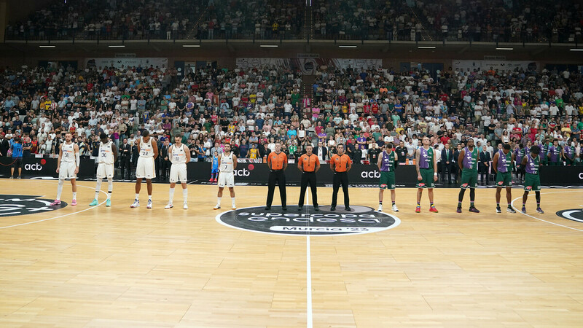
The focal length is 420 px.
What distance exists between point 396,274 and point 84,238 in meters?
6.18

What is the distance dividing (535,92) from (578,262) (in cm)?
2363

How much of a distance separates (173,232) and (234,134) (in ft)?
43.8

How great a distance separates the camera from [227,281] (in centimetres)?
602

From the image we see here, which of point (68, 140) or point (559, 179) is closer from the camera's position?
point (68, 140)

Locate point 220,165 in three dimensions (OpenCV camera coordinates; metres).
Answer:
(-2.13, 0.03, 12.44)

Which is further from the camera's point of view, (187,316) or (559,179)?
(559,179)

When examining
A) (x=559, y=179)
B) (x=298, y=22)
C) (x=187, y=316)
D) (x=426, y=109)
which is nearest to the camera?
(x=187, y=316)

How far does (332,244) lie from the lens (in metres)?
8.27

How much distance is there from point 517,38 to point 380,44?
933 centimetres

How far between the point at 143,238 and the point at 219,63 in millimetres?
25621

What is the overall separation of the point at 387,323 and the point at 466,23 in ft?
102

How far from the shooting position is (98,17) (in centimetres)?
3206

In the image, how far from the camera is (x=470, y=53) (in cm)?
3162

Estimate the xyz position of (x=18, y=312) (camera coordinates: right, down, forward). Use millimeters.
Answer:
(-3160, 1717, 4809)

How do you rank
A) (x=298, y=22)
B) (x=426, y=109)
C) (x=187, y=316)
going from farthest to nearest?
(x=298, y=22) > (x=426, y=109) > (x=187, y=316)

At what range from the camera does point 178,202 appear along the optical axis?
1361cm

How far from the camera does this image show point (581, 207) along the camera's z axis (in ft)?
44.3

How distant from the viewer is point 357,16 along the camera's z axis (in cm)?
3070

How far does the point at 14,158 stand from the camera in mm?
20000

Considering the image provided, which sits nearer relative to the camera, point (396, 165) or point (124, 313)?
point (124, 313)

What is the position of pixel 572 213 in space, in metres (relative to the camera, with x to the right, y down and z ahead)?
(8.37, 1.47, 12.38)

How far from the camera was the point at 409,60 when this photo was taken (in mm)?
31844
